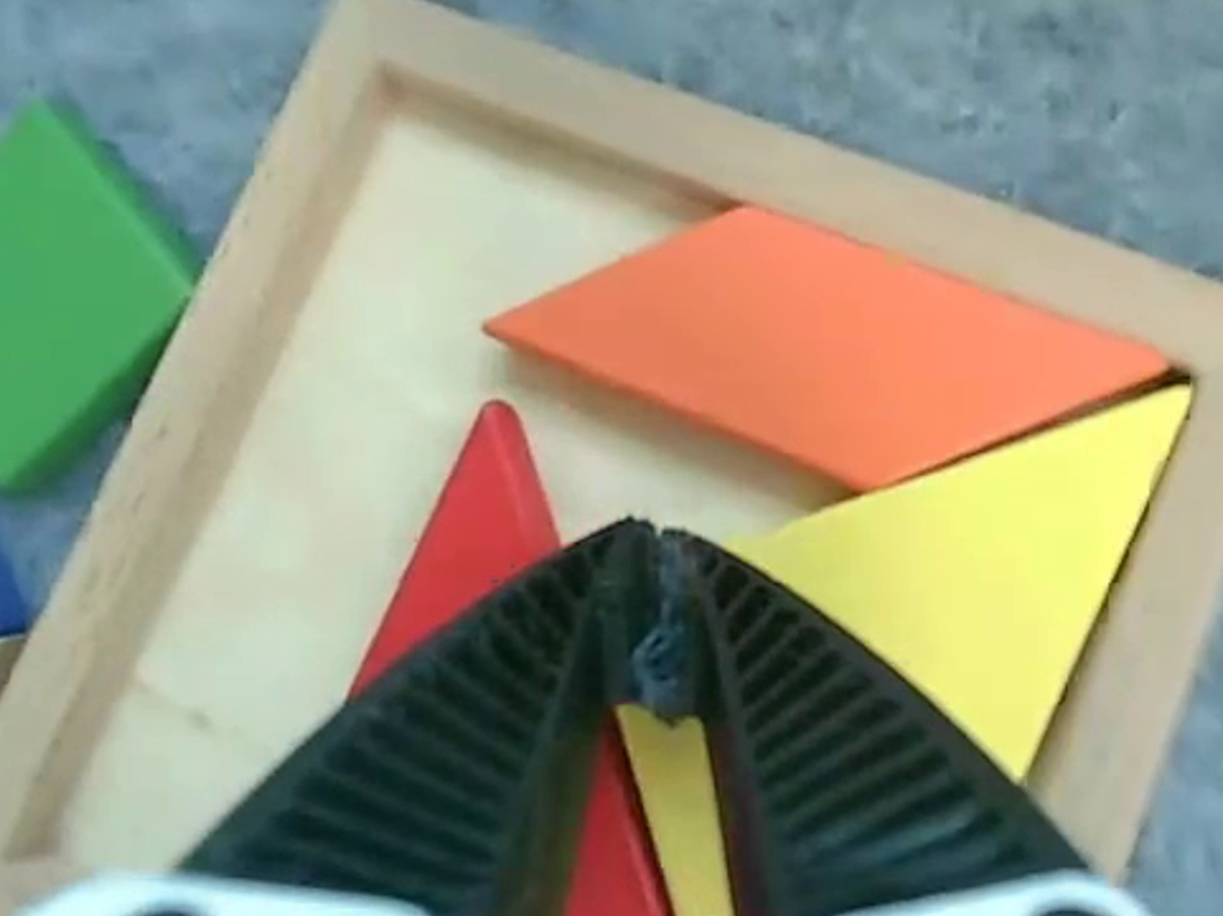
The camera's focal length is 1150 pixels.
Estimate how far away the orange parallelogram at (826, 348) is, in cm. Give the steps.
Real size ≈ 2.8 cm
Endpoints: (787, 459), (863, 245)
Size in pixels = √((863 − 787)² + (459 − 245)²) = 227 px
Depth = focal length × real size / size in pixels = 1150 × 2.8 / 227 = 14.2 cm
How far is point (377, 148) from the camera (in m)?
0.166
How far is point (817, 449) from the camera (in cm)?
14.1
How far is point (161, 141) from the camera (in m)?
0.176
